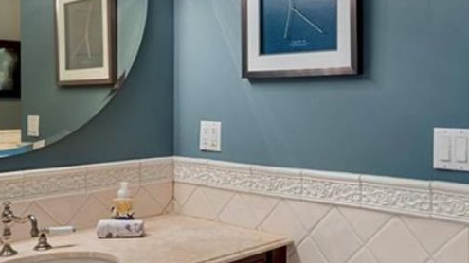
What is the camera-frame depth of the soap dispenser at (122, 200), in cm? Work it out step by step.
Edges: (122, 181), (122, 218)
Actual span across the view ≈ 13.0 cm
Apparent span = 218 − 181 = 37 px
Focal length ≈ 580 px
Depth = focal length × actual span ÷ apparent span = 580 × 13.0 ÷ 37 = 203.8 cm
